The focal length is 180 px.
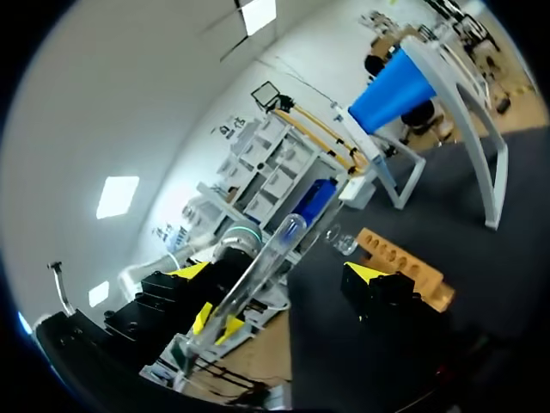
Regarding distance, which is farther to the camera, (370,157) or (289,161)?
(289,161)

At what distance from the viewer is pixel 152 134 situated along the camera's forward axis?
168.2 centimetres

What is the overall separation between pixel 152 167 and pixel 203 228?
1.184m

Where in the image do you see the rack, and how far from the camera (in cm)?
(404,267), 20.3 cm

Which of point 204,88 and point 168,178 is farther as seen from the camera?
point 168,178

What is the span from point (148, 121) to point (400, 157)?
2.216 metres

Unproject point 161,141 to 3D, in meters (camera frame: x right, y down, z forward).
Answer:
(-1.527, -0.776, 1.928)

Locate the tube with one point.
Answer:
(258, 276)

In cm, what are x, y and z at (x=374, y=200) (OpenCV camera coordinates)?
(32.5, 0.0, 55.7)

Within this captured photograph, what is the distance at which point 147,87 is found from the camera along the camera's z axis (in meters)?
1.127

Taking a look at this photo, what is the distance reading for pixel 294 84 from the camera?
90.86 inches

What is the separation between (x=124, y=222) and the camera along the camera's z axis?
203.7 centimetres

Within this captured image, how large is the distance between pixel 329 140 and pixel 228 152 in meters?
1.427

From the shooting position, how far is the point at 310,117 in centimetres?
195.1

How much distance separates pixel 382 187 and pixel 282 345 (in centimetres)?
189.4

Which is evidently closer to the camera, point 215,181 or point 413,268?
point 413,268

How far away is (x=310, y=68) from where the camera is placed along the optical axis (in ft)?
7.454

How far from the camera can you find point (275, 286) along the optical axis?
208.7 centimetres

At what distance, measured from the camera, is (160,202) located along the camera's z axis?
2541 mm
